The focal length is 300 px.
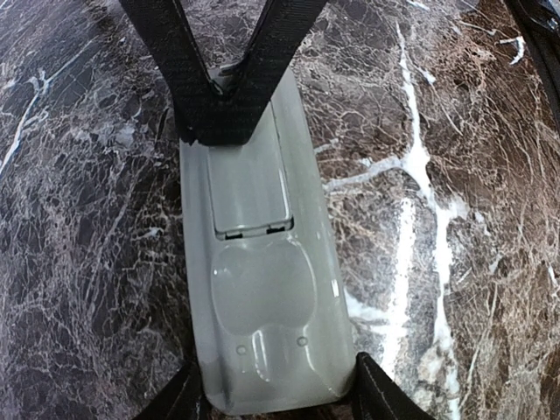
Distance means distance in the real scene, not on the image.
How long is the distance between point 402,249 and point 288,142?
0.196 ft

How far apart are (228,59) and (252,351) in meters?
0.132

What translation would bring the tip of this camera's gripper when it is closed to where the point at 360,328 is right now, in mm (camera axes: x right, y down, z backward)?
(29, -12, -7)

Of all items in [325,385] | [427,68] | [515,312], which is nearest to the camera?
[325,385]

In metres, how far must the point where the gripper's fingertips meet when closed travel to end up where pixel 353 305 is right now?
0.035

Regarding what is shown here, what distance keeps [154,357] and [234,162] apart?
3.03 inches

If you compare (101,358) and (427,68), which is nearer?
(101,358)

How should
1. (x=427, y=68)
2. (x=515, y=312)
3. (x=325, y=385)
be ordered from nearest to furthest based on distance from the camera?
(x=325, y=385), (x=515, y=312), (x=427, y=68)

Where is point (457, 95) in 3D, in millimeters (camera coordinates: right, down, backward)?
(98, -62, -131)

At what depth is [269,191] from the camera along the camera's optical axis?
9.0cm

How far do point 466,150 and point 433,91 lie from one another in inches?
1.42

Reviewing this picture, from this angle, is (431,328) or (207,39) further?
(207,39)

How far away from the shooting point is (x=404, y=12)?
15.3 cm

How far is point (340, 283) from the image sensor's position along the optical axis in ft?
0.292

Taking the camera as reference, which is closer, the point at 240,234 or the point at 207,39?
the point at 240,234

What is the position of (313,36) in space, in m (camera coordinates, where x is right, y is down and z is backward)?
(0.022, -0.095, -0.144)

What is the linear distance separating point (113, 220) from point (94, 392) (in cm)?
7.4

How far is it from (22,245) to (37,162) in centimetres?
4.5

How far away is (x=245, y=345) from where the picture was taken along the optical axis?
0.259 ft

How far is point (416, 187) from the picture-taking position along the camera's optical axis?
116 millimetres

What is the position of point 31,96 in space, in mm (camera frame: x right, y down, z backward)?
(-155, -74, -140)

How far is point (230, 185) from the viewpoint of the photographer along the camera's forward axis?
9.0cm

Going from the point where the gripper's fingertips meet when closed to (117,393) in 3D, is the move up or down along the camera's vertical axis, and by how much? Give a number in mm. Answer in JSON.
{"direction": "down", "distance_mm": 17}

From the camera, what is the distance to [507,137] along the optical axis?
0.124m

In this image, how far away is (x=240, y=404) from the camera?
0.075 m

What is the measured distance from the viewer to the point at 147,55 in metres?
0.143

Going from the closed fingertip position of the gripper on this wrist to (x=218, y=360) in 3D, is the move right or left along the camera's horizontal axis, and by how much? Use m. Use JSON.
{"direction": "left", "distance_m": 0.018}
